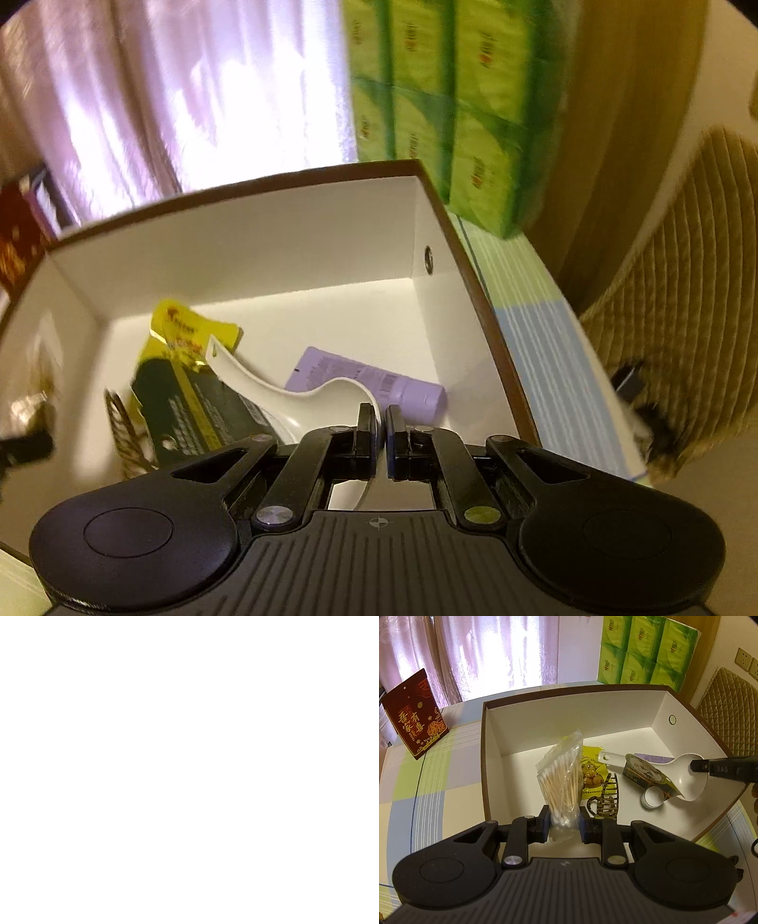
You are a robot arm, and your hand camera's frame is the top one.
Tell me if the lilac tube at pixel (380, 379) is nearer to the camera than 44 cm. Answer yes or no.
yes
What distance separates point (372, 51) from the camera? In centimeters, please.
Approximately 30.2 cm.
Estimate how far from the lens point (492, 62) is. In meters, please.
I'd estimate 0.221 m.
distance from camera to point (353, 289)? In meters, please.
Around 0.307 m.
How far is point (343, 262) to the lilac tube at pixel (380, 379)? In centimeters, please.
approx 11.0 cm
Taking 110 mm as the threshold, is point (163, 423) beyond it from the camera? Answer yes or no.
yes
